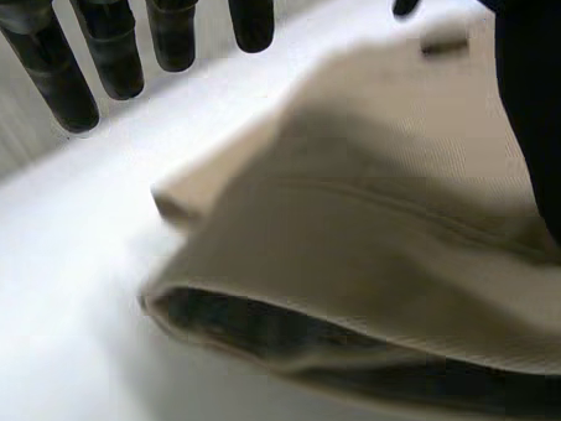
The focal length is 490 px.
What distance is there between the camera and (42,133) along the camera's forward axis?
58.5 cm

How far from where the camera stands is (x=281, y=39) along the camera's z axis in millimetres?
664

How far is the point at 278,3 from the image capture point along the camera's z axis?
74.7 centimetres

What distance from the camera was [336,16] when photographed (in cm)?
65.4

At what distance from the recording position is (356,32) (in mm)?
547

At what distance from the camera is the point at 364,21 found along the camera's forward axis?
1.894ft

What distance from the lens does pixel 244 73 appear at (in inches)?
22.98

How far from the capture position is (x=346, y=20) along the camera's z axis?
24.06 inches

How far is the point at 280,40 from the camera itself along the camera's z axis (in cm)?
66.0
